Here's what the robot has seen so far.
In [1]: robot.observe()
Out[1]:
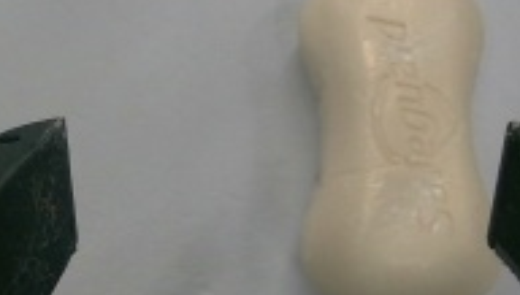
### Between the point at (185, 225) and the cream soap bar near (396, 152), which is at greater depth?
The point at (185, 225), I'd say.

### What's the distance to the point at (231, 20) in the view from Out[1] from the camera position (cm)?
18.7 centimeters.

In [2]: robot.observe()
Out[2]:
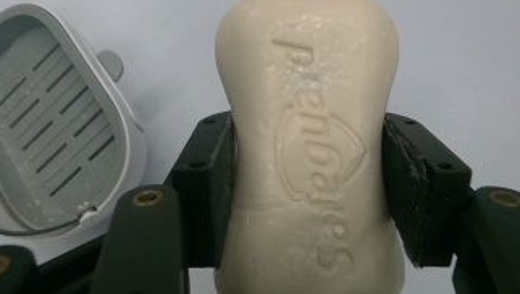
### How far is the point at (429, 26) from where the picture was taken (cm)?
Somewhere near 23.3 centimeters.

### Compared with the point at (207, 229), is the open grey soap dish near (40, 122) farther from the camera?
yep

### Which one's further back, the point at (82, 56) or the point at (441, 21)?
The point at (441, 21) is further away.

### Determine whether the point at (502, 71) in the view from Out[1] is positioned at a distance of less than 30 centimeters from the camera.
yep

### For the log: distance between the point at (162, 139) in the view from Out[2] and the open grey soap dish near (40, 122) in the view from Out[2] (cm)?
My estimate is 6.6 centimeters.

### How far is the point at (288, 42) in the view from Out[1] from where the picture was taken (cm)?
18.6 centimeters.

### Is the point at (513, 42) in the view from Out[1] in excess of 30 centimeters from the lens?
nope

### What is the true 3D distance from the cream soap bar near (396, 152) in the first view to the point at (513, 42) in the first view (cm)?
Looks like 7.3 centimeters.

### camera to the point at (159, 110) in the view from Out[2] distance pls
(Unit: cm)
Close to 23.2 centimeters.

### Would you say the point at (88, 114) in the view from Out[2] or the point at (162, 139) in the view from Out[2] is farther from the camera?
The point at (162, 139) in the view from Out[2] is further away.

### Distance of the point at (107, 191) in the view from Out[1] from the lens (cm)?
The depth is 17.1 centimeters.

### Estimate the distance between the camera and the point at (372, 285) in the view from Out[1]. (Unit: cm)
Maybe 14.1 centimeters.

